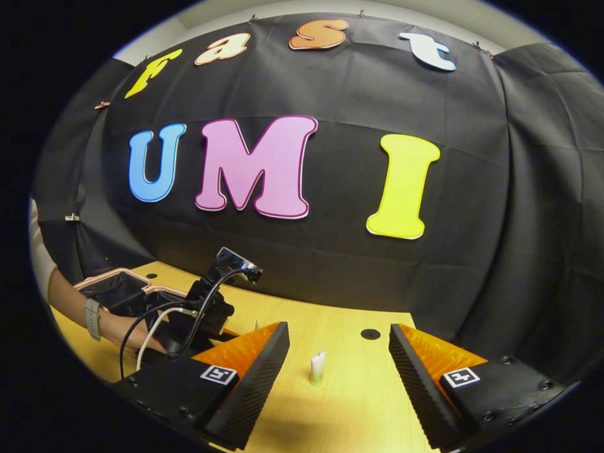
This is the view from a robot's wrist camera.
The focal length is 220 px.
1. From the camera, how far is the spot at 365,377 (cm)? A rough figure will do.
31 cm
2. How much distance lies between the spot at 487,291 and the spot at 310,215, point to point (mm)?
624 mm
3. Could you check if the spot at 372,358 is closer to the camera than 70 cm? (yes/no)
Yes
